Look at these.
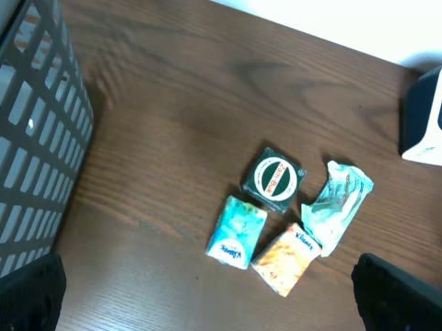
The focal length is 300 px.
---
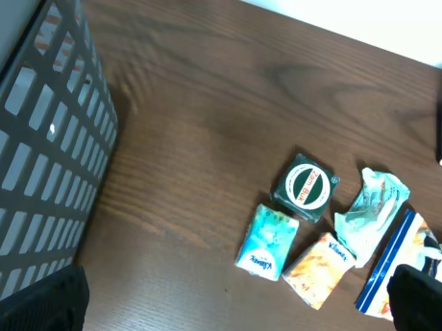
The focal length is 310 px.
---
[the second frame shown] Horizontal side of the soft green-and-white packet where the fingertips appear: left
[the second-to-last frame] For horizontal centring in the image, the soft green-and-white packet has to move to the left.
